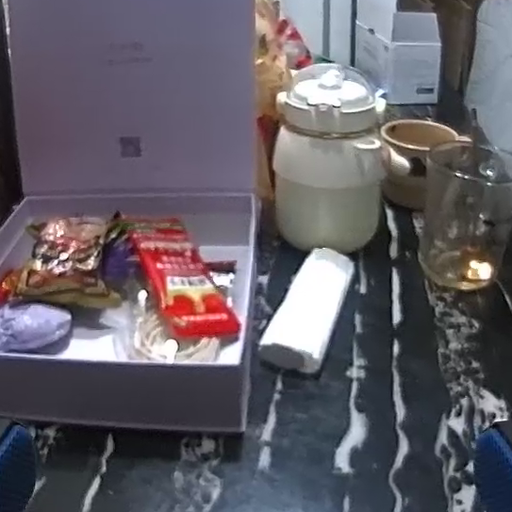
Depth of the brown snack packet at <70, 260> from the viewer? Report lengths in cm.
42.0cm

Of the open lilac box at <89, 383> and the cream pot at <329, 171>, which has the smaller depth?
the open lilac box

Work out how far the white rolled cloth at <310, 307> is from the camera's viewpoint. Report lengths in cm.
43.1cm

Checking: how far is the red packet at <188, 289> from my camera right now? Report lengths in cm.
42.6cm

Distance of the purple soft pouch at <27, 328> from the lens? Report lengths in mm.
398mm

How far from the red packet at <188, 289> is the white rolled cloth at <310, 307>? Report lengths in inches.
3.6in

